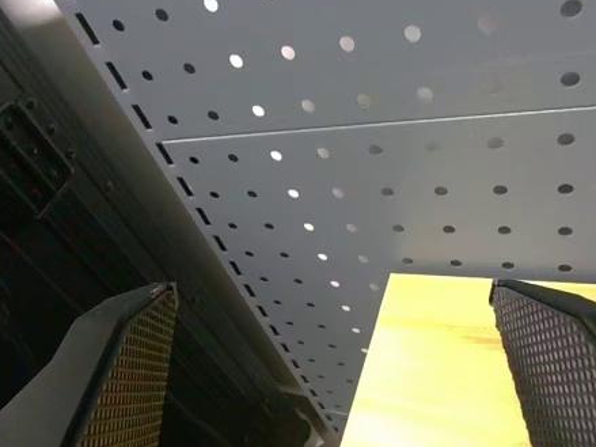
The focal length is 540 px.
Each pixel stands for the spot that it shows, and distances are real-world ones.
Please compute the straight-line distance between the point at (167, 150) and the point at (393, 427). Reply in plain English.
Close to 21.7cm.
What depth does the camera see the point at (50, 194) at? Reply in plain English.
About 49.2cm.
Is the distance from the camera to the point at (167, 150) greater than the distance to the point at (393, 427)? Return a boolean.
True
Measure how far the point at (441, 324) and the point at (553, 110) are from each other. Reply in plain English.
It's about 11.6cm.
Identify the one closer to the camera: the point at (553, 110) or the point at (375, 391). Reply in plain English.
The point at (553, 110), it seems.
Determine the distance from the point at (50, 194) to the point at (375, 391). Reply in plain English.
Around 36.8cm, point to point.
